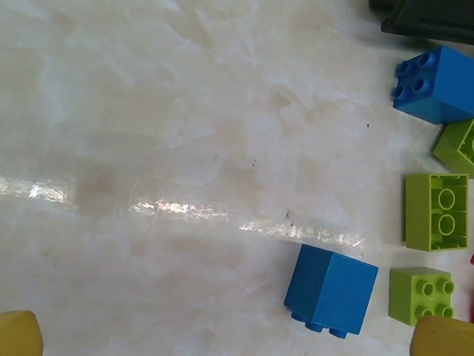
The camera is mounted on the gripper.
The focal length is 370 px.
[request] How far should the jaws open to grab the blue cube brick at column 331, row 284 in m?
[reply] 0.043 m.
[request] What's the distance between the blue cube brick at column 331, row 284 and the longer lime brick at column 436, row 196 in m?
[reply] 0.093 m.
[request] Any idea how wide the longer lime brick at column 436, row 196 is in m?
[reply] 0.037 m.
